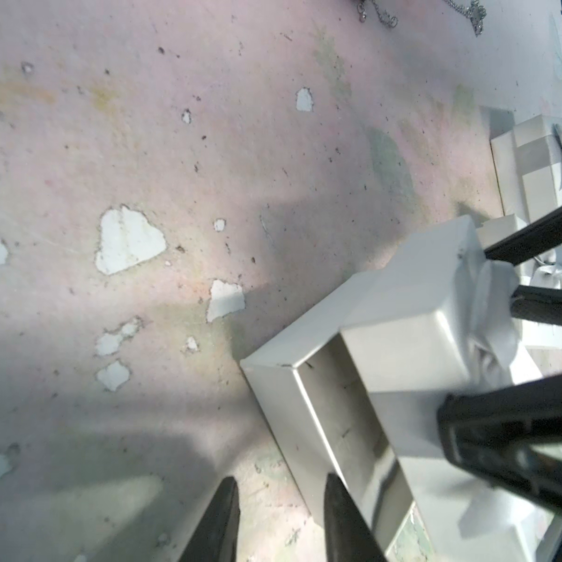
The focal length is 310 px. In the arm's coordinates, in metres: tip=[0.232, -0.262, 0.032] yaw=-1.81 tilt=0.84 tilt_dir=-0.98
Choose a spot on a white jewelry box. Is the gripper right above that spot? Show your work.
White jewelry box: pixel (280, 389)
Going straight down, the gripper lands at: (250, 462)
Offset right in the picture ≈ -0.001 m
Offset up in the picture ≈ 0.025 m
Picture right, in the arm's axes = (cos(yaw), sin(yaw)) = (cos(-1.81), sin(-1.81)) = (-0.237, -0.972)
Picture up, in the arm's axes = (-sin(yaw), cos(yaw)) = (0.972, -0.237)
Move = offset right · picture right + offset up · picture up = -0.001 · (-0.237, -0.972) + 0.025 · (0.972, -0.237) = (0.025, -0.005) m
New position = tip + move = (0.232, -0.262) + (0.025, -0.005) = (0.257, -0.267) m
Length of the move = √(0.025² + (-0.005)²) = 0.025 m
Lined up (within 0.02 m)? 0.025 ≥ 0.02, so no
